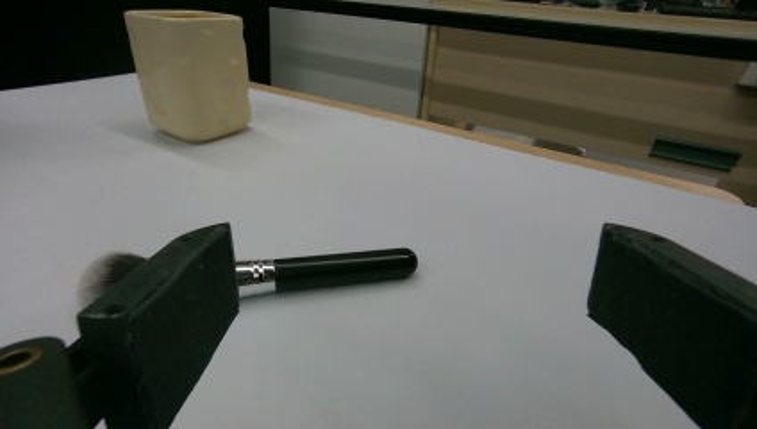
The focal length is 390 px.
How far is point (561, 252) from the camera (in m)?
0.257
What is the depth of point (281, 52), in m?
1.762
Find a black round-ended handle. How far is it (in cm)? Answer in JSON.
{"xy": [322, 272], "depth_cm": 20.6}
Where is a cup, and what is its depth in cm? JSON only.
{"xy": [188, 42], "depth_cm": 32.5}
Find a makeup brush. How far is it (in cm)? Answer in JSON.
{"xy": [290, 274], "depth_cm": 20.2}
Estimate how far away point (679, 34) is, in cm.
84.6
